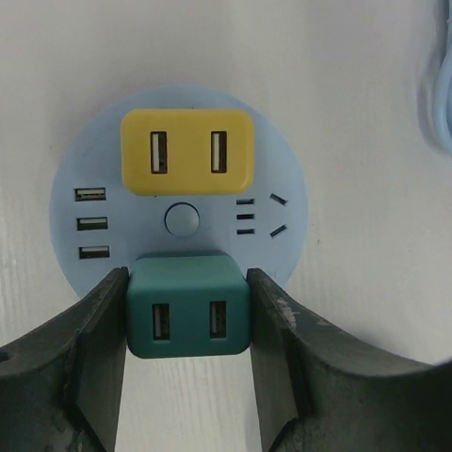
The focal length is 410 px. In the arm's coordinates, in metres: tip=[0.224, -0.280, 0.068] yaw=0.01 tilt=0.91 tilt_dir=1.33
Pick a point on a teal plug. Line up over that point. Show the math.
Teal plug: pixel (189, 289)
Where the gripper would land: (189, 278)
Gap right in the picture ≈ -0.007 m
Gap up in the picture ≈ 0.000 m
Picture right, in the arm's axes = (cos(yaw), sin(yaw)) = (cos(0.01), sin(0.01)) = (1.000, 0.010)
Picture up, in the arm's axes = (-sin(yaw), cos(yaw)) = (-0.010, 1.000)
Move = gap right · picture right + gap up · picture up = -0.007 · (1.000, 0.010) + 0.000 · (-0.010, 1.000) = (-0.007, 0.000) m
Target = tip + move = (0.224, -0.280) + (-0.007, 0.000) = (0.217, -0.280) m
Distance to move = √((-0.007)² + 0.000²) = 0.007 m
Lined up to begin with (within 0.02 m)? 0.007 < 0.02, so yes
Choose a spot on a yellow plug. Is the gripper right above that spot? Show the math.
Yellow plug: pixel (186, 146)
Where the gripper would land: (189, 278)
Gap right in the picture ≈ -0.004 m
Gap up in the picture ≈ 0.046 m
Picture right, in the arm's axes = (cos(yaw), sin(yaw)) = (cos(0.01), sin(0.01)) = (1.000, 0.010)
Picture up, in the arm's axes = (-sin(yaw), cos(yaw)) = (-0.010, 1.000)
Move = gap right · picture right + gap up · picture up = -0.004 · (1.000, 0.010) + 0.046 · (-0.010, 1.000) = (-0.004, 0.046) m
Target = tip + move = (0.224, -0.280) + (-0.004, 0.046) = (0.220, -0.234) m
Distance to move = √((-0.004)² + 0.046²) = 0.046 m
Lined up (within 0.02 m)? 0.046 ≥ 0.02, so no
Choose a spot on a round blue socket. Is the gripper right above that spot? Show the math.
Round blue socket: pixel (109, 221)
Where the gripper would land: (189, 278)
Gap right in the picture ≈ -0.026 m
Gap up in the picture ≈ 0.021 m
Picture right, in the arm's axes = (cos(yaw), sin(yaw)) = (cos(0.01), sin(0.01)) = (1.000, 0.010)
Picture up, in the arm's axes = (-sin(yaw), cos(yaw)) = (-0.010, 1.000)
Move = gap right · picture right + gap up · picture up = -0.026 · (1.000, 0.010) + 0.021 · (-0.010, 1.000) = (-0.026, 0.021) m
Target = tip + move = (0.224, -0.280) + (-0.026, 0.021) = (0.198, -0.259) m
Distance to move = √((-0.026)² + 0.021²) = 0.033 m
Lined up (within 0.02 m)? 0.033 ≥ 0.02, so no
